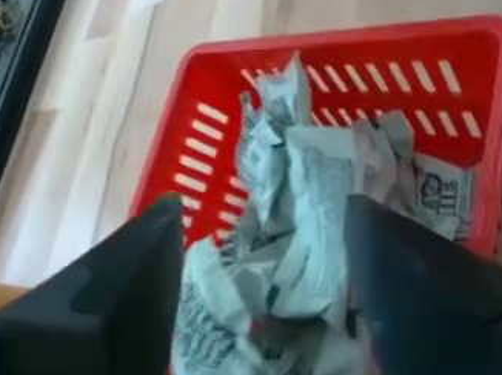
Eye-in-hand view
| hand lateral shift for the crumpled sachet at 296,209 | right 0.010 m |
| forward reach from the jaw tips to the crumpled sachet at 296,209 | 0.023 m |
